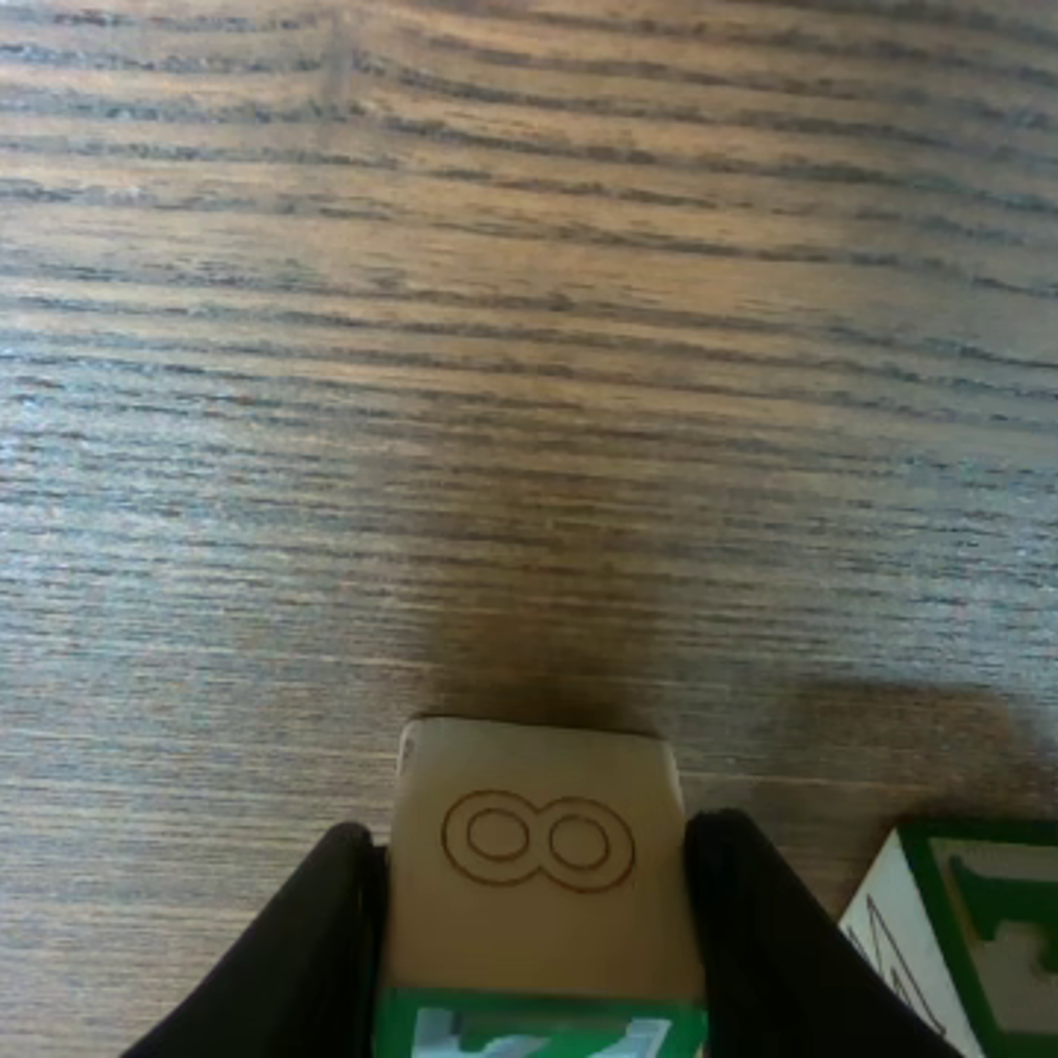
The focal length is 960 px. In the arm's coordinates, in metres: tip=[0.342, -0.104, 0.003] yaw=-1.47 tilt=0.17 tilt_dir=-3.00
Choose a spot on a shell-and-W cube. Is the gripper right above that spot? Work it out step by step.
Shell-and-W cube: at (1003, 921)
Spot straight below the gripper: (531, 869)
Gap right in the image ≈ 0.053 m
Gap up in the image ≈ -0.013 m
Image right, in the arm's axes = (cos(yaw), sin(yaw)) = (cos(-1.47), sin(-1.47)) = (0.101, -0.995)
Image up, in the arm's axes = (-sin(yaw), cos(yaw)) = (0.995, 0.101)
Move = gap right × image right + gap up × image up = 0.053 × (0.101, -0.995) + (-0.013) × (0.995, 0.101) = (-0.008, -0.054) m
Goal = tip + move = (0.342, -0.104) + (-0.008, -0.054) = (0.334, -0.158) m
Distance to move = √((-0.008)² + (-0.054)²) = 0.055 m
Lined up (within 0.02 m)? 0.055 ≥ 0.02, so no
